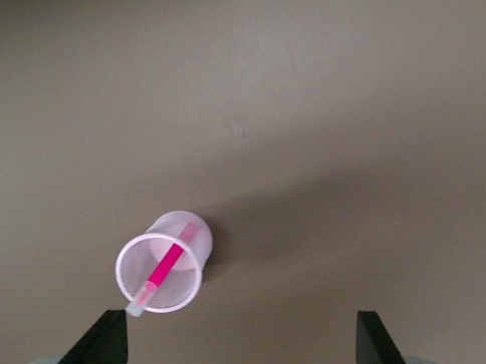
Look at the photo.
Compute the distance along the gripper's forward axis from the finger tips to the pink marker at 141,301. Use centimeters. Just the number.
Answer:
23.3
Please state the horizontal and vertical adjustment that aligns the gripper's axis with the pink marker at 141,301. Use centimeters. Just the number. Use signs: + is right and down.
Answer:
[-12.3, 9.3]
